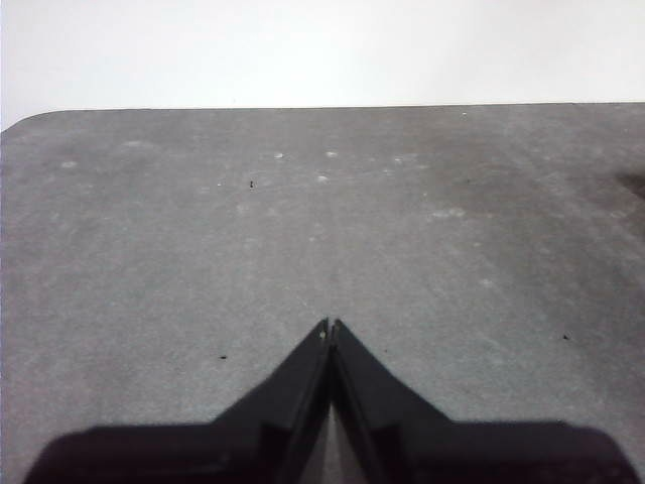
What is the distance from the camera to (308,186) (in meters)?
0.480

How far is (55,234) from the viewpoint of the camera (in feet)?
1.281

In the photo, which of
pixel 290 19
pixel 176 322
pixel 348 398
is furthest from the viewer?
pixel 290 19

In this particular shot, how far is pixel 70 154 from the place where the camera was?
53.9cm

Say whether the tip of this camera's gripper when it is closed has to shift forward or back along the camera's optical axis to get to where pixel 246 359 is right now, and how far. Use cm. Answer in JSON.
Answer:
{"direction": "forward", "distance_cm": 14.4}

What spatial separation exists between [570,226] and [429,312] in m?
0.191

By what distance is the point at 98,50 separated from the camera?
64.2 cm

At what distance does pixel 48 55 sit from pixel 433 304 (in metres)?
0.640

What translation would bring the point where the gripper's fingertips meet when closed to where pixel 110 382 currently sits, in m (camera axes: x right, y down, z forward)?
(-0.124, 0.053, 0.128)

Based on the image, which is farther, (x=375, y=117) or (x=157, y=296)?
(x=375, y=117)

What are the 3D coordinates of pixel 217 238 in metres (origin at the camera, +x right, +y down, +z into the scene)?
(-0.096, -0.004, 0.391)

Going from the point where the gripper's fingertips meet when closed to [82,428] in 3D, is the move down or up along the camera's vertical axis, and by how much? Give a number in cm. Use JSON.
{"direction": "down", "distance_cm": 6.8}

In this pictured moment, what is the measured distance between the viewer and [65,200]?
0.444 meters

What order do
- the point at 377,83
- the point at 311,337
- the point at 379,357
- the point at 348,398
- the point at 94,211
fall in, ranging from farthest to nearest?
1. the point at 377,83
2. the point at 94,211
3. the point at 379,357
4. the point at 311,337
5. the point at 348,398

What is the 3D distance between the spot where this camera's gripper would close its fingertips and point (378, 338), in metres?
0.168

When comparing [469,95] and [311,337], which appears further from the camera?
[469,95]

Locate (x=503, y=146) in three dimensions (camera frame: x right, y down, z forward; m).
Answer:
(0.220, -0.122, 0.583)

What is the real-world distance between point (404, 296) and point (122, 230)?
24.9cm

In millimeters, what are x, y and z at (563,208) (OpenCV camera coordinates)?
(227, -33, 447)

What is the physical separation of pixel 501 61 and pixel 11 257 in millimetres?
673

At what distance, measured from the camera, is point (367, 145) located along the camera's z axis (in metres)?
0.580

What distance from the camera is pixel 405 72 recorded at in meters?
0.692

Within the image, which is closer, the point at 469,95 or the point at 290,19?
the point at 290,19

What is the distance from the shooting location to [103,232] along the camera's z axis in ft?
1.295

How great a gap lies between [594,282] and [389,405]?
321mm

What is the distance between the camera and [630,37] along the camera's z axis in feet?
2.267

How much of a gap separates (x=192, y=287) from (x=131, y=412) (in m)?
0.107
